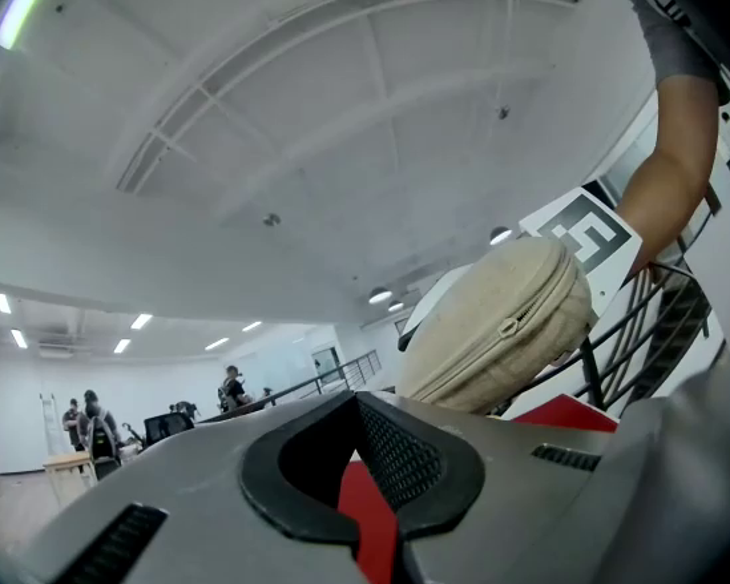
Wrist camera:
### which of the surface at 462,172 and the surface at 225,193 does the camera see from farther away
surface at 462,172

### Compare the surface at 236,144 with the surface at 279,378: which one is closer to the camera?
surface at 236,144

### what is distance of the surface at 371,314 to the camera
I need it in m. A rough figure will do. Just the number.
8.3

